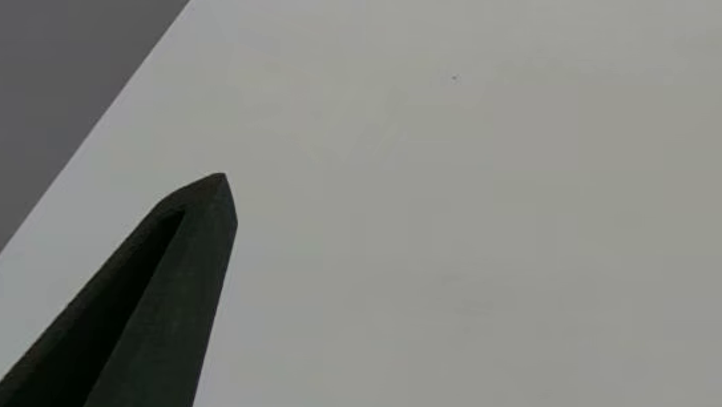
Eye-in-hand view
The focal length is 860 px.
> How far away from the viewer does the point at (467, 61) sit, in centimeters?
56.1
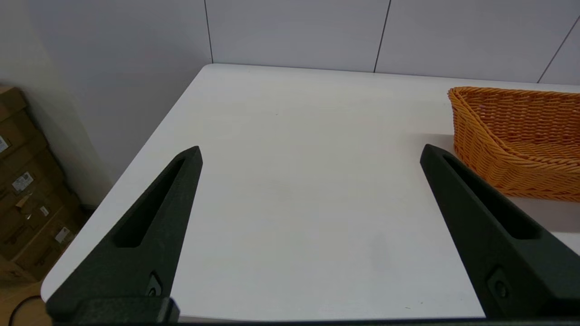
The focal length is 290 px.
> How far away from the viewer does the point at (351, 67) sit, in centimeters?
72.1
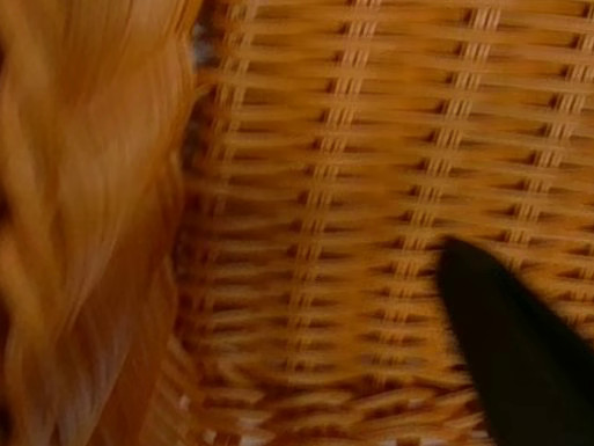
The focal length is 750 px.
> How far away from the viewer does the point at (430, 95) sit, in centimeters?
16.9
